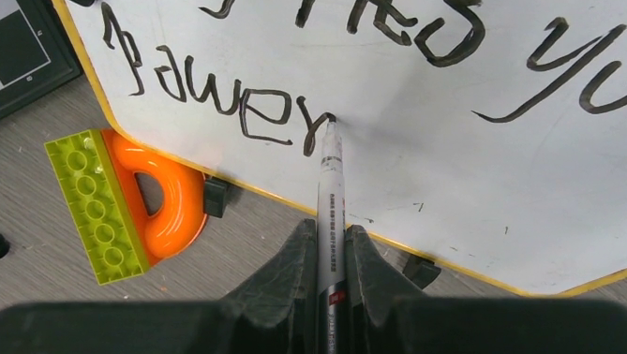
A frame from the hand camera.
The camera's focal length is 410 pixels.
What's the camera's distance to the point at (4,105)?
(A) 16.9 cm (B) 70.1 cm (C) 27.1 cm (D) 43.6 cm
(C) 27.1 cm
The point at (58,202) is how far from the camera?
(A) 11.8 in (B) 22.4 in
(A) 11.8 in
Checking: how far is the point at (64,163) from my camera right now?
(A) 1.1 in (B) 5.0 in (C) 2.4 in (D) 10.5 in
(D) 10.5 in
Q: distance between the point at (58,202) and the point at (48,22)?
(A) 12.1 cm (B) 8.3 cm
(A) 12.1 cm
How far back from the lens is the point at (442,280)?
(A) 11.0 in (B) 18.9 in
(A) 11.0 in
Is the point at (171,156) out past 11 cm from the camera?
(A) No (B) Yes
(B) Yes
